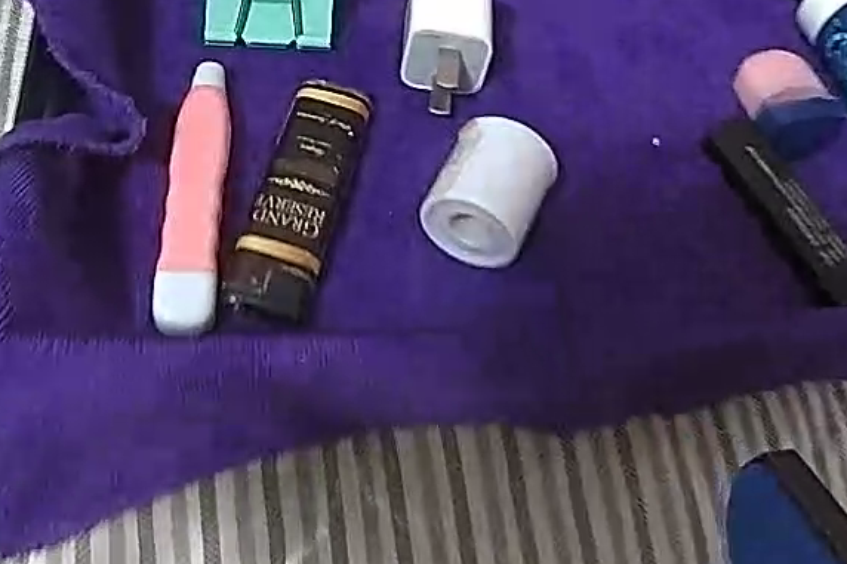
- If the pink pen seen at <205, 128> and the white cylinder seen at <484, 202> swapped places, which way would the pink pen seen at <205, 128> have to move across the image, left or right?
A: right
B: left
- A
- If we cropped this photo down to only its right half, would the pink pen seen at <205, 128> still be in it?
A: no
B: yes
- A
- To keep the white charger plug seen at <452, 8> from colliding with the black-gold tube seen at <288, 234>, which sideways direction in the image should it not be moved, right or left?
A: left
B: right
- A
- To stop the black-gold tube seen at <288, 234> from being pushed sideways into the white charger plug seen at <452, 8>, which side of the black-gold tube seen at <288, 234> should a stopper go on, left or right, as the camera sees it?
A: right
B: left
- A
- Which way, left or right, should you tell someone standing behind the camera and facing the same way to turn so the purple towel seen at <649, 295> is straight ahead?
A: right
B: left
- A
